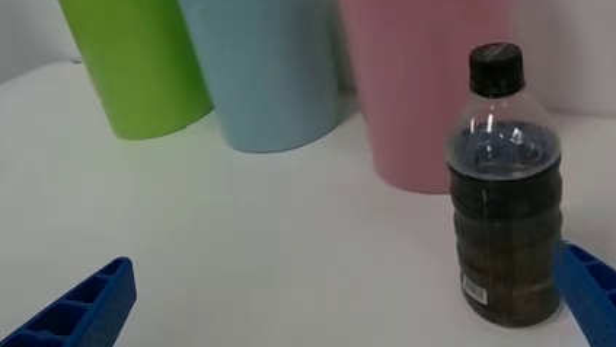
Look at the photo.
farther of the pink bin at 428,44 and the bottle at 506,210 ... pink bin
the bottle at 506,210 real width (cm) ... 6.5
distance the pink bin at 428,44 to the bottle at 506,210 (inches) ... 6.8
